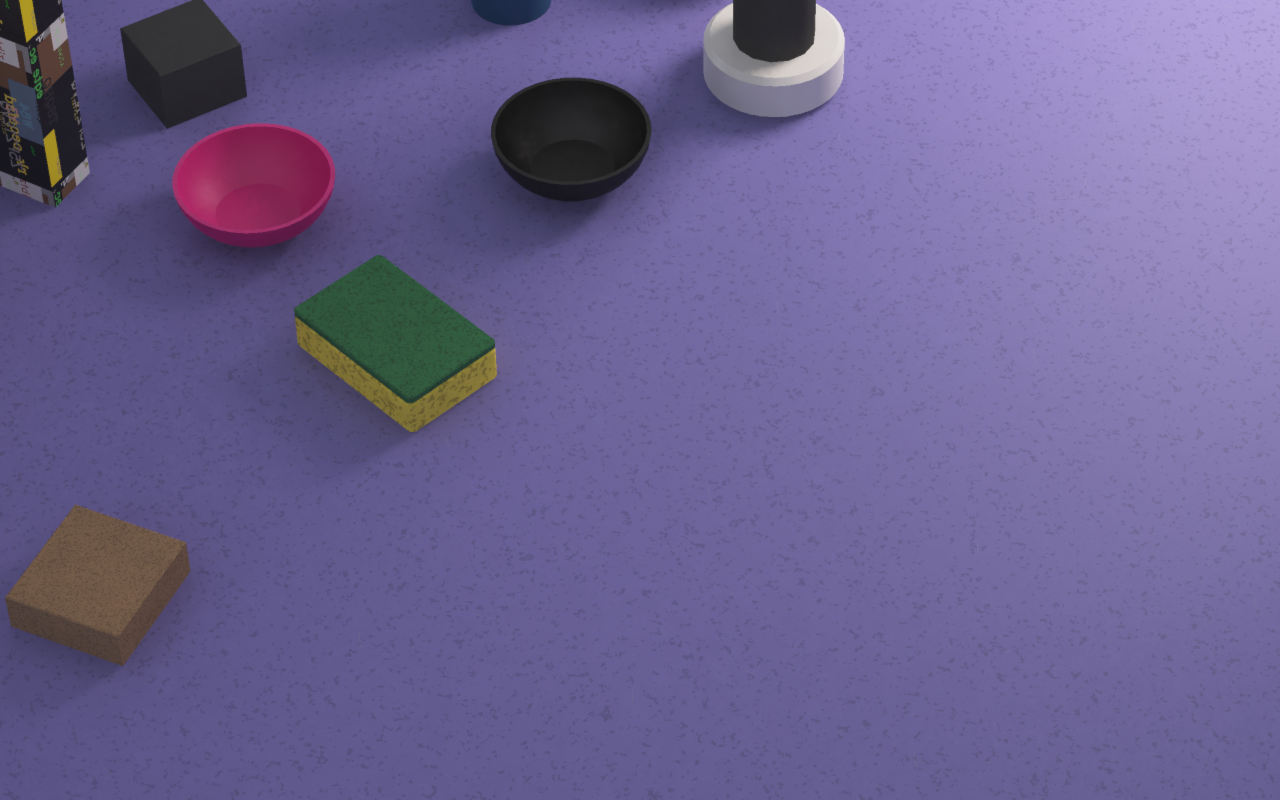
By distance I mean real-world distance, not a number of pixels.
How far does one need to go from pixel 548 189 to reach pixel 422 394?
19.6 cm

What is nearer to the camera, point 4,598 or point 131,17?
point 4,598

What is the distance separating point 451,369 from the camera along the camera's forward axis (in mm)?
2228

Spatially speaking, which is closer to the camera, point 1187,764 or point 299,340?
point 1187,764

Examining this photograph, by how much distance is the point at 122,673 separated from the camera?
6.907ft

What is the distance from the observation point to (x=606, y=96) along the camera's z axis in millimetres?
2407

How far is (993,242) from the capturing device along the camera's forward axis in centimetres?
234.7

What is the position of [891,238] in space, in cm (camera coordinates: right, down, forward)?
(16.2, -10.4, 235.1)

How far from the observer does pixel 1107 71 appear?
246.3cm

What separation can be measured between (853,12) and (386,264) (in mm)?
416

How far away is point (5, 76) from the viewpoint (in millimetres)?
2314

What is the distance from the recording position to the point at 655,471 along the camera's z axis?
2211mm

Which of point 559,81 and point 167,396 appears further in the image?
point 559,81

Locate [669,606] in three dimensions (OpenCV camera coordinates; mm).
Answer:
(17, 121, 2136)

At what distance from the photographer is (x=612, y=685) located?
2.10 meters

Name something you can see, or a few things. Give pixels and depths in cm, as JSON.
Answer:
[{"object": "bowl", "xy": [571, 137], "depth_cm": 241.5}]

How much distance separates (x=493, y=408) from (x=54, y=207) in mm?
346

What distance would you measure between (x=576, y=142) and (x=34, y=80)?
359 mm
